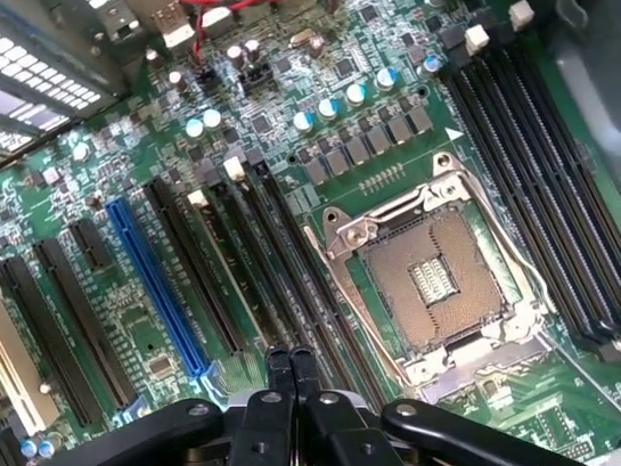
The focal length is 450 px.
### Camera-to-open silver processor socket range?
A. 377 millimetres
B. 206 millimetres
B.

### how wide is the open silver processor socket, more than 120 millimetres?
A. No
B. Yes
A.

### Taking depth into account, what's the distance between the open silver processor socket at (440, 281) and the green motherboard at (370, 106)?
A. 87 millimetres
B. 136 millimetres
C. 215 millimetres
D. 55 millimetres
A.

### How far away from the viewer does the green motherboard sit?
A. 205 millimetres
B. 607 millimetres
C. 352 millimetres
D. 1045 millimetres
A.

